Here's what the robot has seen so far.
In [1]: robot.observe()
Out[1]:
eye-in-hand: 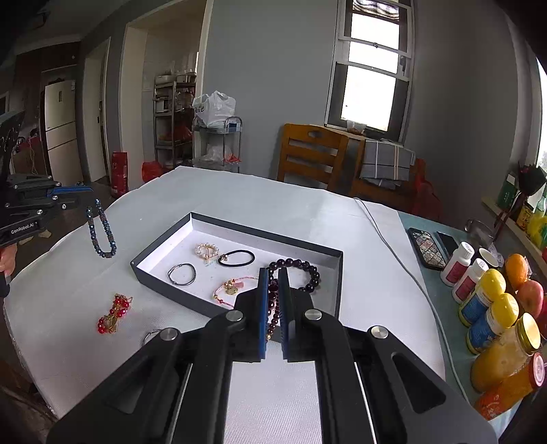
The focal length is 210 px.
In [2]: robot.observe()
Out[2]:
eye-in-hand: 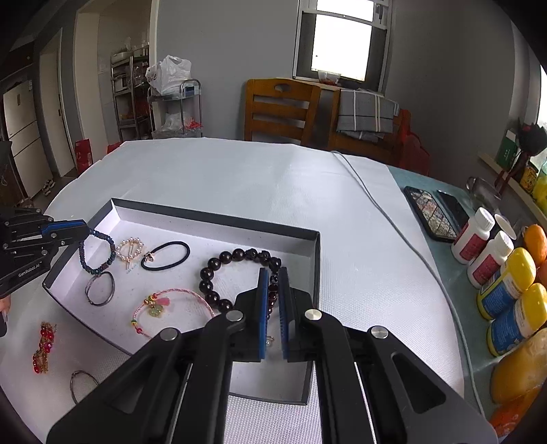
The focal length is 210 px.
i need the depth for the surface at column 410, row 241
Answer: about 0.27 m
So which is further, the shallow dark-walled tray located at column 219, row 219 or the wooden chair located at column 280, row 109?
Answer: the wooden chair
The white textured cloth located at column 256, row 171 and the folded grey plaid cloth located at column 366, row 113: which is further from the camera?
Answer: the folded grey plaid cloth
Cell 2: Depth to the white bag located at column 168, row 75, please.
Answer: about 0.80 m
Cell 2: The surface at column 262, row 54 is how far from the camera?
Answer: about 0.89 m
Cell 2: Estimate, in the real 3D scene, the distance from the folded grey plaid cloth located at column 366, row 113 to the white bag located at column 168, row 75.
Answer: about 1.05 m
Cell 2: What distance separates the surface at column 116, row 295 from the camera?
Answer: about 0.18 m
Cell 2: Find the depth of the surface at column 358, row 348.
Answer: about 0.06 m
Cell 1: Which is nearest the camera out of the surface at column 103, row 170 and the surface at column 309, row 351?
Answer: the surface at column 309, row 351
